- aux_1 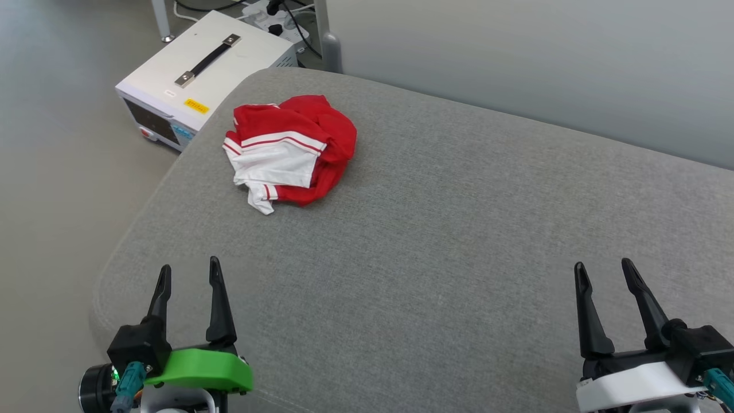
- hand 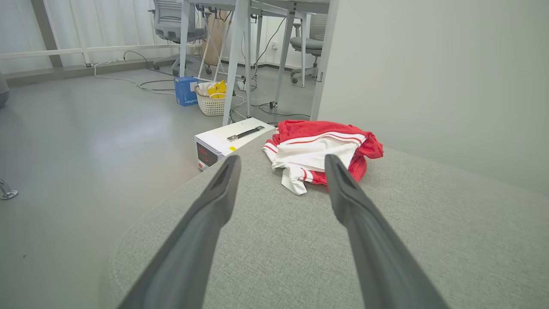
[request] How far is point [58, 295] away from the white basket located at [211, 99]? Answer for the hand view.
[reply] 1.21m
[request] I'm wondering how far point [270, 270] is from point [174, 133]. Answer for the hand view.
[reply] 1.29m
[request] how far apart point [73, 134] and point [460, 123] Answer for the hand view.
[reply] 1.90m
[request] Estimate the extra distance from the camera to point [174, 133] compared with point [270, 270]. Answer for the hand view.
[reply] 1.10m
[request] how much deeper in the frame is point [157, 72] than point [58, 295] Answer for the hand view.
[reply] 2.10m
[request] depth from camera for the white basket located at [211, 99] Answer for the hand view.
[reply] 1.47m
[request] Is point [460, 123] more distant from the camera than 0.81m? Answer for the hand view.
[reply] no
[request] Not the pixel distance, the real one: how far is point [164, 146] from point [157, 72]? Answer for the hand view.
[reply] 1.91m
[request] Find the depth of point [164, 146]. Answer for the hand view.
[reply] 1.19m
